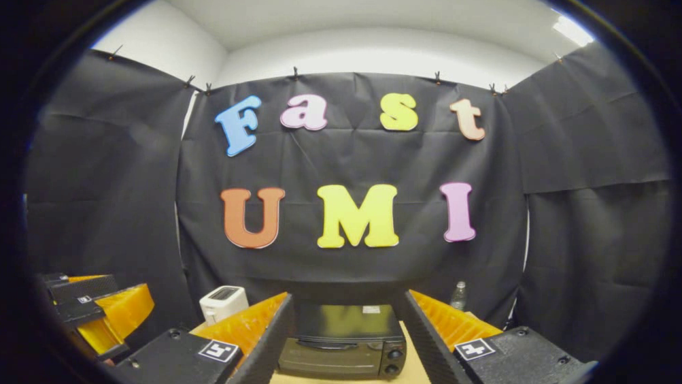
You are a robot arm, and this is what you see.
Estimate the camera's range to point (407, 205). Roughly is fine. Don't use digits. Ninety-four centimetres
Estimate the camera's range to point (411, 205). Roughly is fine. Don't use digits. Ninety-four centimetres
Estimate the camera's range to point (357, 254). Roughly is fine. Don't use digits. Ninety centimetres
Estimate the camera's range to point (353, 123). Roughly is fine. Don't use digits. One hundred one centimetres
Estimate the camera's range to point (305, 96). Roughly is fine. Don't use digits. One hundred three centimetres
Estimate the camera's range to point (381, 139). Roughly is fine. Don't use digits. Ninety-nine centimetres
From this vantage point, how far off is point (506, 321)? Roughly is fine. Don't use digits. Seventy-seven centimetres
